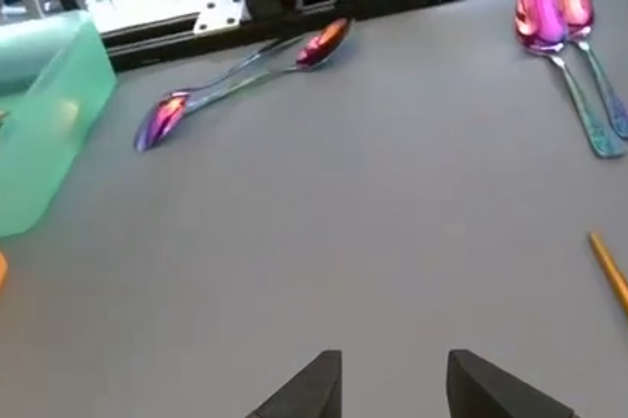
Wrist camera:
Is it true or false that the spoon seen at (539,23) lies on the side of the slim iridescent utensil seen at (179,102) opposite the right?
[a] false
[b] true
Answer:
a
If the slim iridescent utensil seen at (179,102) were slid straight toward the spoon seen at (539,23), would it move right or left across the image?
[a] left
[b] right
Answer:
b
